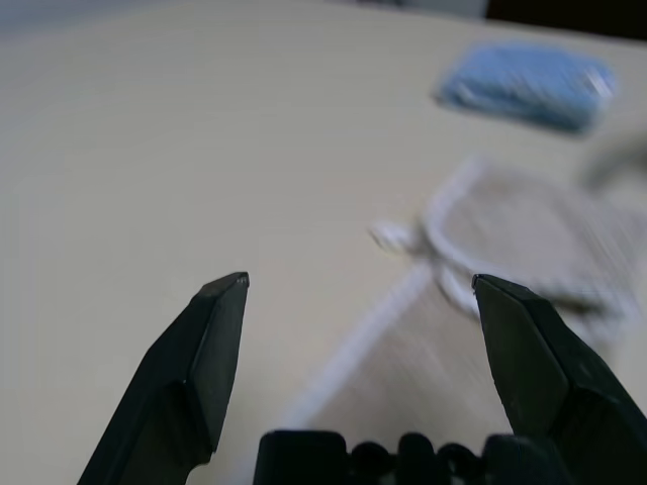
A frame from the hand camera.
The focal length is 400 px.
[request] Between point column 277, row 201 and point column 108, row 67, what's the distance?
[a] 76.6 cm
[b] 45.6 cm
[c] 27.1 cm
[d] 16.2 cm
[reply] b
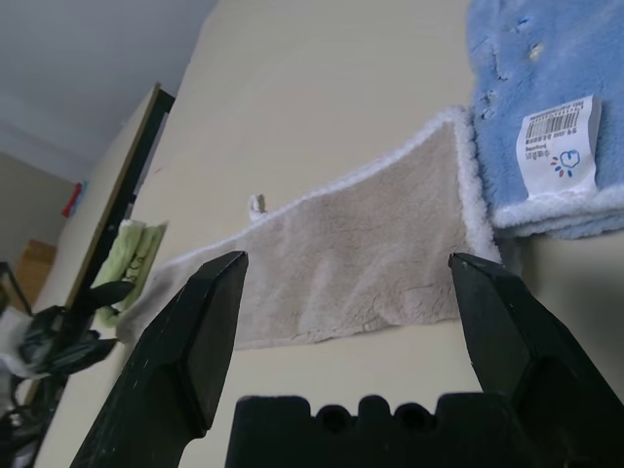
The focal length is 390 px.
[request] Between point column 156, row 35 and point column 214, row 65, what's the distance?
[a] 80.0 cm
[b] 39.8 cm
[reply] a
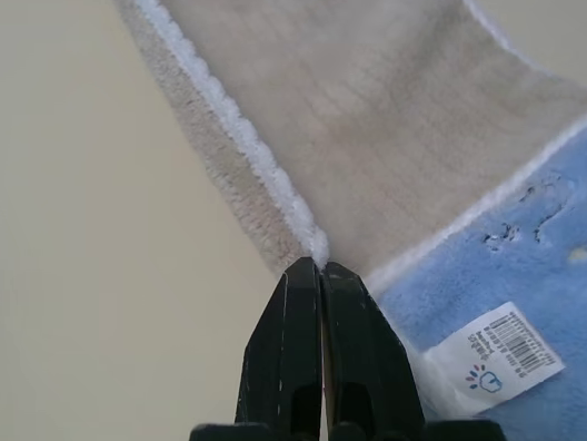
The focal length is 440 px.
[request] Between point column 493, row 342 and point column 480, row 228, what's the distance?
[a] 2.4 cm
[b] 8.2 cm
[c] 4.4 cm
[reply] c
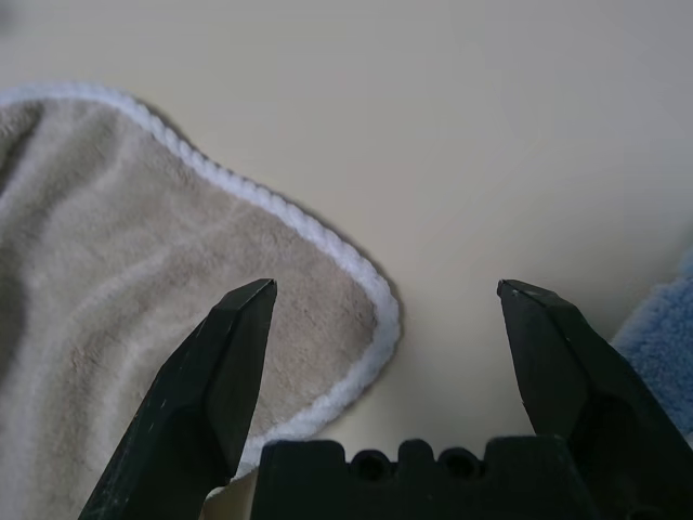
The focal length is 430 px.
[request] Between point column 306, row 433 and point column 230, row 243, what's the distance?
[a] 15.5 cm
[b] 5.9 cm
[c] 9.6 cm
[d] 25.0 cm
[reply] c
